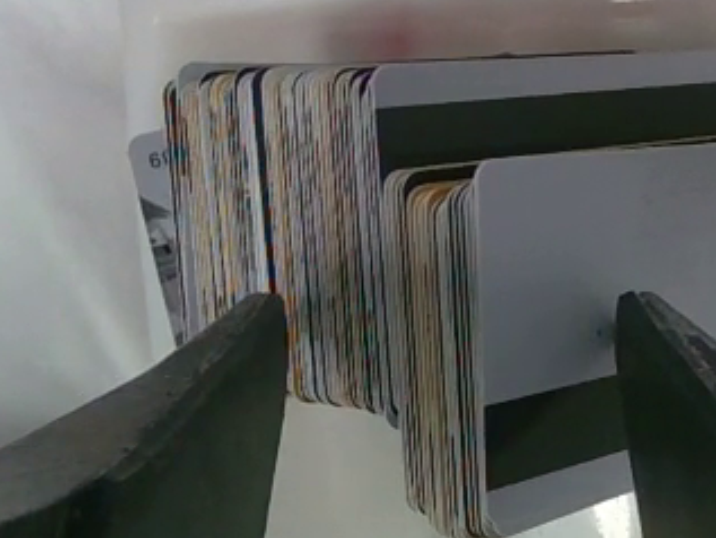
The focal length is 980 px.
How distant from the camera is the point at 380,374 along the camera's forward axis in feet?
0.500

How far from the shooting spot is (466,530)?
0.146m

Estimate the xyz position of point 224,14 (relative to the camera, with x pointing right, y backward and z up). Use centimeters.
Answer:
(-2.5, -19.0, 4.9)

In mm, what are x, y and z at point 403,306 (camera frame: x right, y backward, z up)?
(7, -146, -5)

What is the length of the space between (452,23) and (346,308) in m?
0.054

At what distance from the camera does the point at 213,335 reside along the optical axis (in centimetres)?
12.5

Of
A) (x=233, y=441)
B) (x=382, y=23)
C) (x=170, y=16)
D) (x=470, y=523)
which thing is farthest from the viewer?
(x=170, y=16)

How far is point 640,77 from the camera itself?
157 mm

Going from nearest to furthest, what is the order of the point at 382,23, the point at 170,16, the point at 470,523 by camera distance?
the point at 470,523 → the point at 382,23 → the point at 170,16

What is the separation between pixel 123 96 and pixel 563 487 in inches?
4.90

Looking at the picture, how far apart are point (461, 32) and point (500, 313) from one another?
5.8cm

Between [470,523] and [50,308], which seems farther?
[50,308]

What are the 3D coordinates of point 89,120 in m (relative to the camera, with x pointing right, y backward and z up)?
(-0.057, -0.214, 0.032)

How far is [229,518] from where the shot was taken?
0.118m

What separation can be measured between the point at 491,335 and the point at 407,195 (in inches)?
0.92

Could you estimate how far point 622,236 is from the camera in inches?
5.70

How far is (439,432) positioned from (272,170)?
5.0cm

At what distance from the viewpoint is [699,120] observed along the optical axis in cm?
16.2

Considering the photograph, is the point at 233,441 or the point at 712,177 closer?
the point at 233,441

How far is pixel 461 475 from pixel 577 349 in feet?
0.083

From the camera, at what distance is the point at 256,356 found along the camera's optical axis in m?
0.131

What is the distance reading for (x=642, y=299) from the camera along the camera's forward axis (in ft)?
0.442

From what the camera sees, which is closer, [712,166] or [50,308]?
[712,166]
